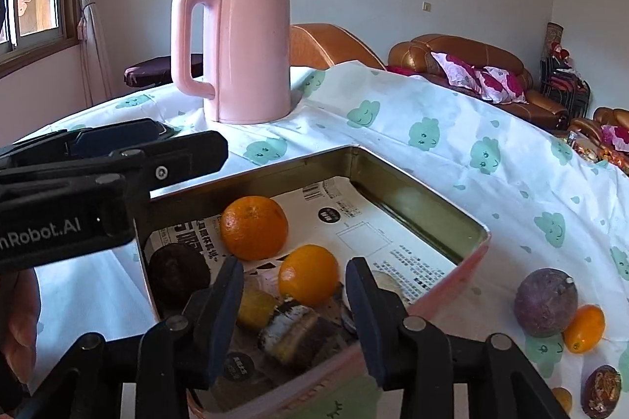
> Sweeping across the image from its right edge, which of the orange located at [254, 227] or the purple fruit located at [538, 304] would the gripper draw level with first?
the purple fruit
> Trimming a strip off just one side edge, which side, right or left, would you crop to cut out the purple fruit located at [538, 304] but keep the orange located at [254, 227]?
right
> Would a line sliding down from the top of the photo reach the purple fruit located at [538, 304] before the orange located at [254, 227]?
no
